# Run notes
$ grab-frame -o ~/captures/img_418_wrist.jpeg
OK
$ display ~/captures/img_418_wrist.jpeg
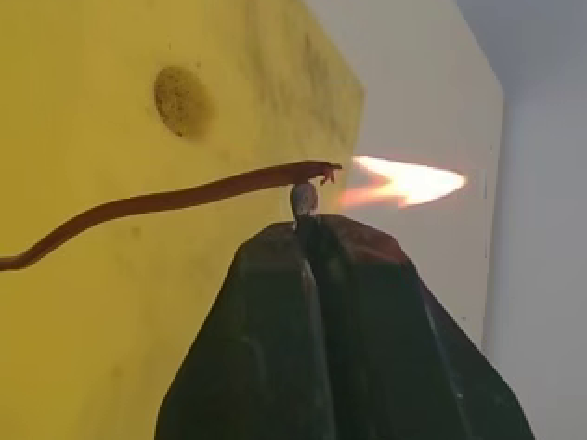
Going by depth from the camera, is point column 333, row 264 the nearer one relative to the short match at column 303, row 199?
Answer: Yep.
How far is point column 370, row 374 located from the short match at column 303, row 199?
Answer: Approx. 1.8 inches.
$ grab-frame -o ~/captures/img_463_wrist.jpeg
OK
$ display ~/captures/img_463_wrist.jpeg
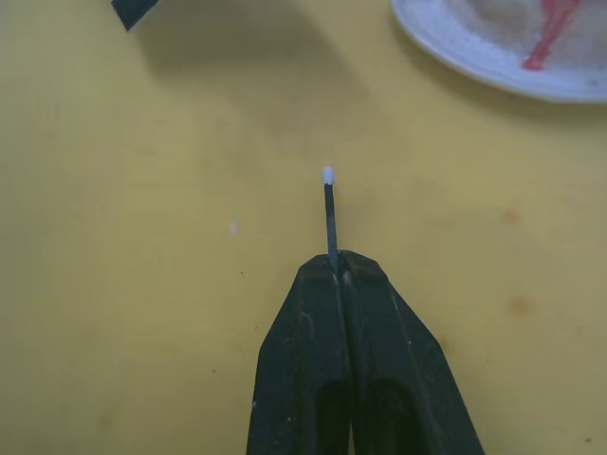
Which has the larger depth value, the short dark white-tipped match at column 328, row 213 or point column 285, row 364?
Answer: The short dark white-tipped match at column 328, row 213.
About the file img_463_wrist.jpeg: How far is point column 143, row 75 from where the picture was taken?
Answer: Approx. 5.9 inches.
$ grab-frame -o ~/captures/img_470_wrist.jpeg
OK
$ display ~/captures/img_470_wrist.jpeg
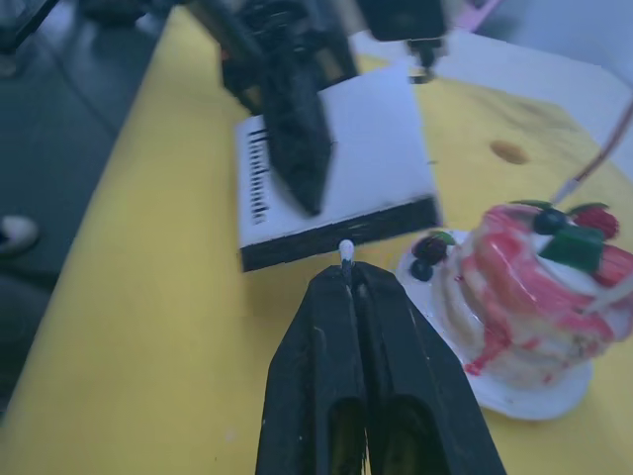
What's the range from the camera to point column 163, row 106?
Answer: Approx. 11.5 inches.
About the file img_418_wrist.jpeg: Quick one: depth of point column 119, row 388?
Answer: Approx. 12.4 inches.
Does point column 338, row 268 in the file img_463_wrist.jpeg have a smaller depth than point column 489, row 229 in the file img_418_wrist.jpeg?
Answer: Yep.
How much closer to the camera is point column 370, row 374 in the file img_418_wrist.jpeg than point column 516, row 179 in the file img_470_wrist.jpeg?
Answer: 11.6 inches.
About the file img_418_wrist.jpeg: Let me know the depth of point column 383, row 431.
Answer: Approx. 2.5 inches.
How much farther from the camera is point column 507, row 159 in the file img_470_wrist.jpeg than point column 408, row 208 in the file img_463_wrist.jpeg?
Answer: 10.5 inches.
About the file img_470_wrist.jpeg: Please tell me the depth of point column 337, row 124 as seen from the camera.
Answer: Approx. 6.5 inches.
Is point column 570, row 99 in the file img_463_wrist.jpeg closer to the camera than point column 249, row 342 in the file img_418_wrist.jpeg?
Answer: Nope.
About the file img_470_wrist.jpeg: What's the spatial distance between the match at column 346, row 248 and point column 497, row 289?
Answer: Approx. 4.3 inches.
